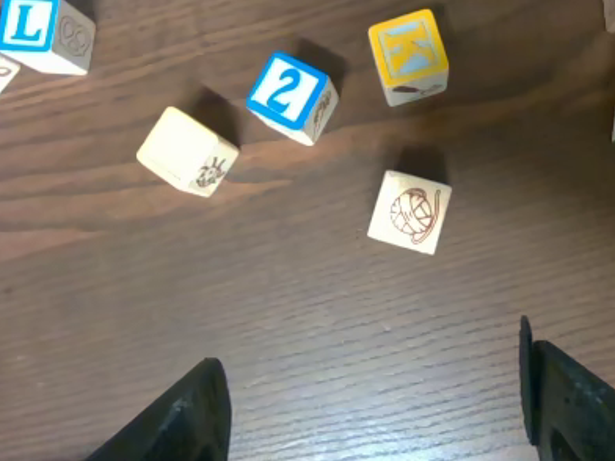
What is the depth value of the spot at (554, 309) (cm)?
Approximately 23.0 centimetres
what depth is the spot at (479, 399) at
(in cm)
Approximately 23.4 centimetres
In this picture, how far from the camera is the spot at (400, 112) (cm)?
Approximately 25.1 centimetres
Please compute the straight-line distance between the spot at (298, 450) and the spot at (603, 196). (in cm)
Approximately 19.1 centimetres
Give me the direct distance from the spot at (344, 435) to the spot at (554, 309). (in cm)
Approximately 11.7 centimetres
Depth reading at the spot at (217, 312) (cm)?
Approximately 26.5 centimetres
